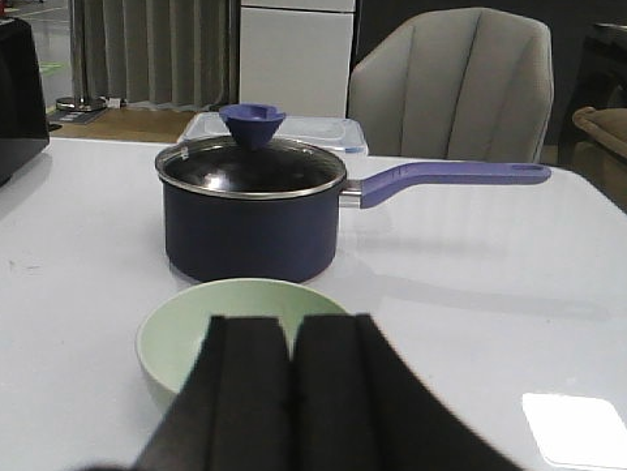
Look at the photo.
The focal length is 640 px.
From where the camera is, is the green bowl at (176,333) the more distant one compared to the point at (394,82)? nope
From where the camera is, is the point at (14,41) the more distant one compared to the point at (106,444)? yep
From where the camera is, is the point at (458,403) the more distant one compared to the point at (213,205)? nope
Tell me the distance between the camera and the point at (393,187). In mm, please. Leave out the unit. 606
